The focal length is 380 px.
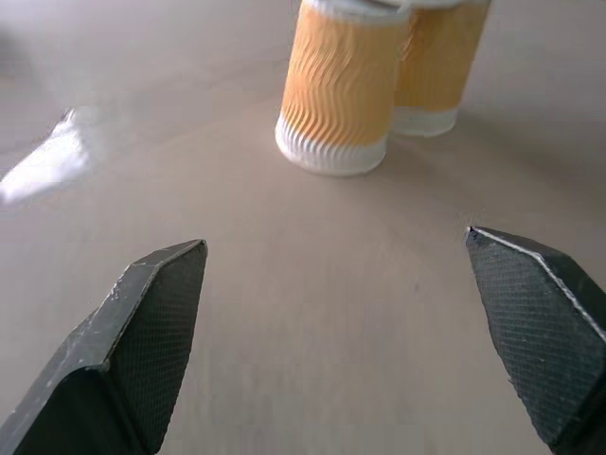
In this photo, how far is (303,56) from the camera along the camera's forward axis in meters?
0.194

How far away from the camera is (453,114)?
261mm

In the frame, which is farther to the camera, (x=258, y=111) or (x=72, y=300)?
(x=258, y=111)

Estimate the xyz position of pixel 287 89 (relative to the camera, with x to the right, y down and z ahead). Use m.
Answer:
(-0.010, -0.084, 0.221)

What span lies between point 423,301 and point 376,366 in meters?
0.039

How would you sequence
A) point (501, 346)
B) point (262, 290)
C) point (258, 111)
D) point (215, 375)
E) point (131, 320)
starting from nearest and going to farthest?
1. point (131, 320)
2. point (501, 346)
3. point (215, 375)
4. point (262, 290)
5. point (258, 111)

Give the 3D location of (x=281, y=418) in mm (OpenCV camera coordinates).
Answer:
(-8, 65, 128)

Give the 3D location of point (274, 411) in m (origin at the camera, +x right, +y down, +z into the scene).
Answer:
(-0.010, 0.064, 0.129)

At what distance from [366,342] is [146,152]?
0.162 metres

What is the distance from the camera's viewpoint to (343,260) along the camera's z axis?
0.587 feet

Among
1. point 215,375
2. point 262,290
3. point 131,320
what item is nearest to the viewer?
point 131,320

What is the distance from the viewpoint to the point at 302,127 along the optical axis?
218 millimetres

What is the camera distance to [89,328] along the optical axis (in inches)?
2.44

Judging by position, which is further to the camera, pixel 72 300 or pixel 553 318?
pixel 72 300

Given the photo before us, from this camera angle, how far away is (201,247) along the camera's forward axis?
0.097 m

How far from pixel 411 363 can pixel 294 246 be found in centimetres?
7.3

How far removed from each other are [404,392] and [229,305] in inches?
3.01

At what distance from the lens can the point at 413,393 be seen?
0.451 feet

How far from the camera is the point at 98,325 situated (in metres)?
0.062

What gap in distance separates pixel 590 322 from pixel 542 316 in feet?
0.036

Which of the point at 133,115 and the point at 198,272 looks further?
the point at 133,115

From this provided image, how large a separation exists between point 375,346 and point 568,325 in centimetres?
9.3

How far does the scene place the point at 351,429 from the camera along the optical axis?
0.421ft
